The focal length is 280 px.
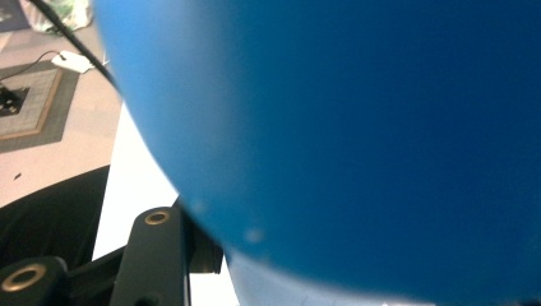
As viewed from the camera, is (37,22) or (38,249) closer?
(38,249)

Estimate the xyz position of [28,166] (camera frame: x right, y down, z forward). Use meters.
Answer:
(-1.049, 0.061, 1.196)

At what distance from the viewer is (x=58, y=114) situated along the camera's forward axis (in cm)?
136.2

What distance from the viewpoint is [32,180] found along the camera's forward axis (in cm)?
115.2

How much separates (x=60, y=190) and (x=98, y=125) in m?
1.10

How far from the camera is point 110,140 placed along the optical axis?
1.24m

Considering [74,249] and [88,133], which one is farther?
[88,133]

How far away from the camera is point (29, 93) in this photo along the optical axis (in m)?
1.47

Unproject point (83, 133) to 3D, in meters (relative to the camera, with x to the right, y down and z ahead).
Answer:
(-0.865, -0.089, 1.277)

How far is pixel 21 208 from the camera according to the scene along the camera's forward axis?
337 millimetres

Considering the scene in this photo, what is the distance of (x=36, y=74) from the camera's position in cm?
155.8

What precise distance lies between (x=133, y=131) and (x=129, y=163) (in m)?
0.04

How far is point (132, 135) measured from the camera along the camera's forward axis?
0.987ft

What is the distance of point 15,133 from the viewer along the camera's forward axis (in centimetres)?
130.4

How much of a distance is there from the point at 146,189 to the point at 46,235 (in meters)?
0.16

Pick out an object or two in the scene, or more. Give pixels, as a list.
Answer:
- blue wall [356,128]

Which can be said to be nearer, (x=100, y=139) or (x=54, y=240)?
(x=54, y=240)
